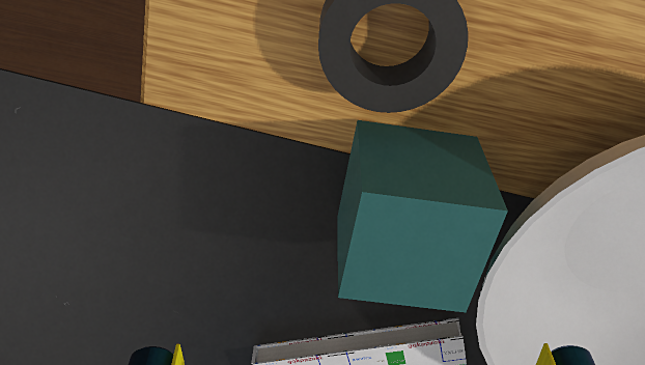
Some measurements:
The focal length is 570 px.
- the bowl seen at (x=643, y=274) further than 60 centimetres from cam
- no
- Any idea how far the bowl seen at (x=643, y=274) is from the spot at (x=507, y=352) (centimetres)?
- 8.3 centimetres
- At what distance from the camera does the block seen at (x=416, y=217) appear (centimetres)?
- 21.0 centimetres
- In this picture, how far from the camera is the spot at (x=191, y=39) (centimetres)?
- 23.1 centimetres
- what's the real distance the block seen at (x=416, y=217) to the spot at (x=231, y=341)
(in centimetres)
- 17.1 centimetres
